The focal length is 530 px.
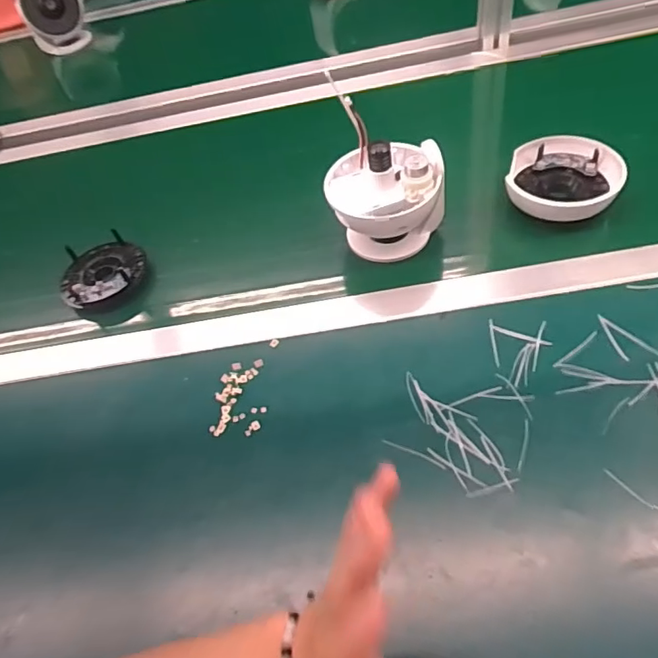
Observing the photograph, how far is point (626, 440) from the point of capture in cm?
41.4

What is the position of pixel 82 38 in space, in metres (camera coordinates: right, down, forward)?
(-0.563, -0.664, 1.203)

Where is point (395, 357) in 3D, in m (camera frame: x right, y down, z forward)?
(0.063, 0.027, 0.498)

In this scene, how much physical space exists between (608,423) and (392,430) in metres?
0.17

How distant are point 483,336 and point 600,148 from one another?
266 millimetres

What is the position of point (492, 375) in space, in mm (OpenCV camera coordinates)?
(146, 41, 468)

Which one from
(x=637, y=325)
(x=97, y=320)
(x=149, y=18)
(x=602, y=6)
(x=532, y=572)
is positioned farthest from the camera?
(x=149, y=18)

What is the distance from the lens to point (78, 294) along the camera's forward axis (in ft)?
1.95

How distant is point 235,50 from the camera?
4.763ft

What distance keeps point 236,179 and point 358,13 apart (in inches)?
25.92

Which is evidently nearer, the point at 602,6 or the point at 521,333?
the point at 521,333

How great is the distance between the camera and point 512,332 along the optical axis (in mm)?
487

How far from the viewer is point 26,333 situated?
0.58 meters

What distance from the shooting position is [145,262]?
630 millimetres

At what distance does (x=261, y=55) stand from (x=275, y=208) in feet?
3.29

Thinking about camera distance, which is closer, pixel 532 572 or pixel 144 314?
pixel 532 572

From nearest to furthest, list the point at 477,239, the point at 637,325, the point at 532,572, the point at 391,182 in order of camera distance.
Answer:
the point at 532,572
the point at 637,325
the point at 391,182
the point at 477,239

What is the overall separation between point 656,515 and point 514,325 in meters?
0.19

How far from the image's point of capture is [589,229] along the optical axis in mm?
598

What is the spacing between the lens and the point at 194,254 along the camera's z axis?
0.67 metres

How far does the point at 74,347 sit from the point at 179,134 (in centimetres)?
48.1

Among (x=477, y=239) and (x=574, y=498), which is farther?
(x=477, y=239)

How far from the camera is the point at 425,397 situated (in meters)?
0.47
